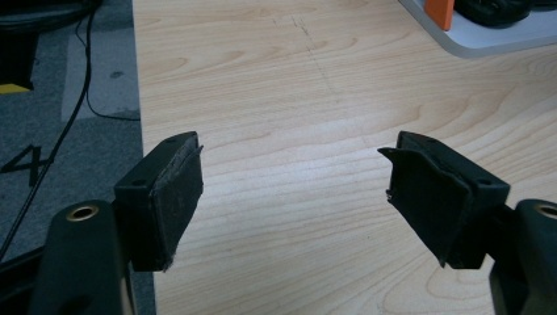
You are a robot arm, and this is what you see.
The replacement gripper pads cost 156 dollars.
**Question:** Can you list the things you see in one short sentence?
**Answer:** I see two black gripper fingers, a light wood-grain table, a grey floor with black cables, and part of a pale tray-like object with an orange piece.

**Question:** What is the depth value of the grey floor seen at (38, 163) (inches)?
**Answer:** 34.5in

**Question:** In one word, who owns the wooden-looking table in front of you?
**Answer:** Unknown

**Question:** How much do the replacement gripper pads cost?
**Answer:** The replacement gripper pads cost 156 dollars.

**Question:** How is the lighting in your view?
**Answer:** Rather dim, with a soft sheen

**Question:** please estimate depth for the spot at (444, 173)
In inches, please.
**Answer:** 3.2in

